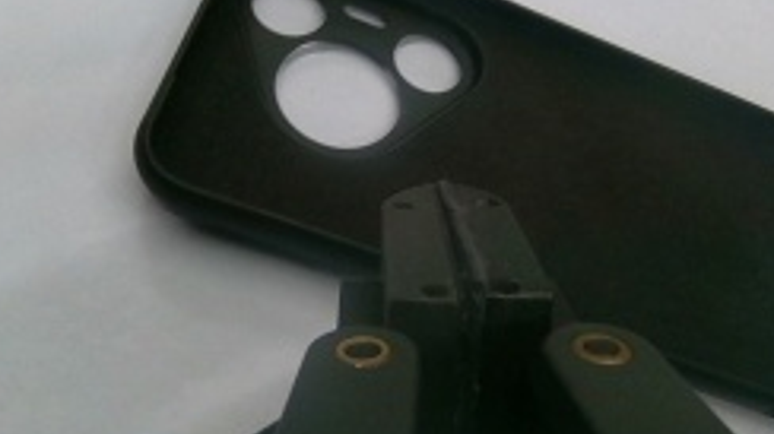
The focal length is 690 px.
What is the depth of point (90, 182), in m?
0.137
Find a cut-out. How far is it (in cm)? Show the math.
Position in the image: (331, 87)
Edges: (277, 95), (394, 95)
Size in the image = 394 - 277 = 117 px
Actual size ≈ 2.8 cm
Depth = focal length * actual size / size in the image = 690 * 2.8 / 117 = 16.5 cm
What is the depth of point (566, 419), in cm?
6.8
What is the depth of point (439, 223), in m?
0.099
